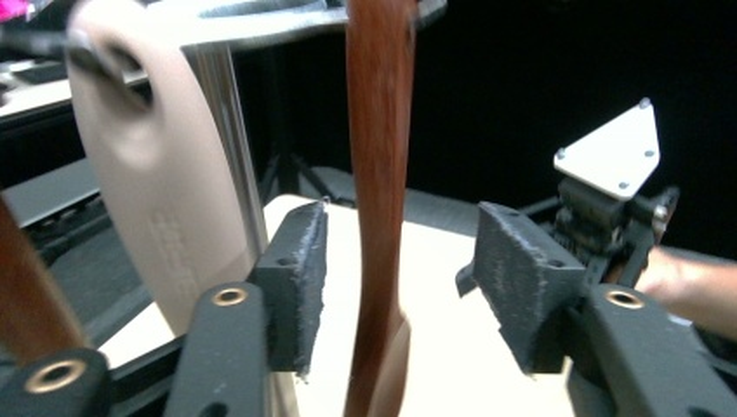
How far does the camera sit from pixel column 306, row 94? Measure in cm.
Approx. 169 centimeters
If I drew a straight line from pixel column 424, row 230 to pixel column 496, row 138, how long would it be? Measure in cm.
Approx. 86 centimeters
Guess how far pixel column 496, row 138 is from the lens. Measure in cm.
Approx. 138 centimeters
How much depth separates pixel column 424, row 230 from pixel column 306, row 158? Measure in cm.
Approx. 127 centimeters
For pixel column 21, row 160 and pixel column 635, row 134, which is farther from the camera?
Pixel column 21, row 160
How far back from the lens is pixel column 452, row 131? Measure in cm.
Approx. 145 centimeters
